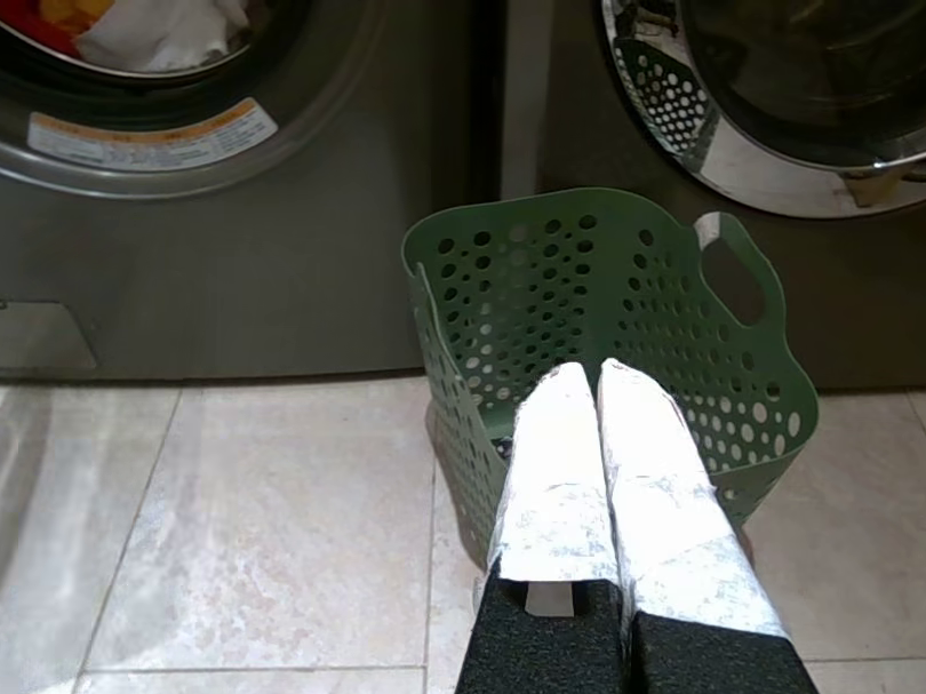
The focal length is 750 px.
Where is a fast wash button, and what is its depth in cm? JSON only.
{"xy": [188, 146], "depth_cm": 74.8}
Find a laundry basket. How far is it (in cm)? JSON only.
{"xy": [553, 276], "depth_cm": 83.0}
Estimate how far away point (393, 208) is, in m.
0.81
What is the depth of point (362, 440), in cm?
92.5
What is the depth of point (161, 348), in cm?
90.7
